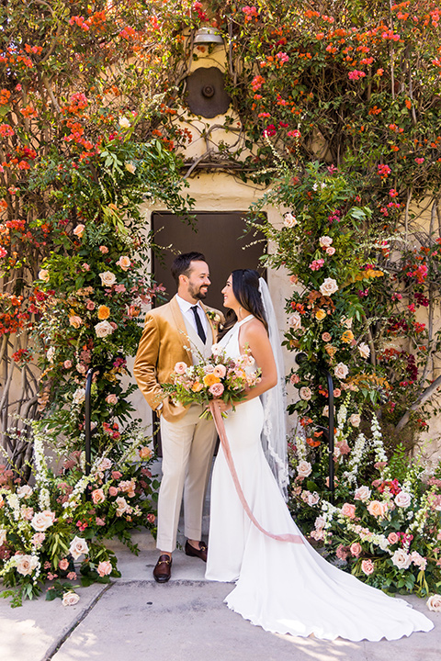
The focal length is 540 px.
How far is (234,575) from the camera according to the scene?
3422 mm

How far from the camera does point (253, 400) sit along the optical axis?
353 cm

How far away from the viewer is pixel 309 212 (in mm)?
3938

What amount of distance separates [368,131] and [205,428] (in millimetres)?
3036

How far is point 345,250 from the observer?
394cm

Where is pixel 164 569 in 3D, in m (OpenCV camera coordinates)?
(-0.36, 1.54, 3.46)

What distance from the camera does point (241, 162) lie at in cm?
512

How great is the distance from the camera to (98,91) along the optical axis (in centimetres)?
458

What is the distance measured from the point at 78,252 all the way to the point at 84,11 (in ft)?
7.31

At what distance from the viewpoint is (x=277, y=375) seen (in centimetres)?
377

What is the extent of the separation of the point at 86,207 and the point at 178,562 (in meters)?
2.66

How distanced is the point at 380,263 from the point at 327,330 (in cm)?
137

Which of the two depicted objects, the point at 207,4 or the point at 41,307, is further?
the point at 207,4

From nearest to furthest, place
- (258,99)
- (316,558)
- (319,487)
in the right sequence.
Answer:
(316,558) → (319,487) → (258,99)

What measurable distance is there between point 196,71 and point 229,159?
3.04 ft

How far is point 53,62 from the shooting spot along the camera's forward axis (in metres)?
4.41

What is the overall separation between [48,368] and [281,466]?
1896mm

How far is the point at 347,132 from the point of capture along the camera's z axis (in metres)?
4.87

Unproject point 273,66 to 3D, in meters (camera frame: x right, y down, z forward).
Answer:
(0.46, -2.30, 4.68)

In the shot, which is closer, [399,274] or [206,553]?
[206,553]

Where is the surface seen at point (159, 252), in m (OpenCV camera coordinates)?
(-0.56, -0.72, 4.91)

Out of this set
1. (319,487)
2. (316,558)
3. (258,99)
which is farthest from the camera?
(258,99)

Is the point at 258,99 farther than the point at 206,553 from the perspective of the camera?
Yes
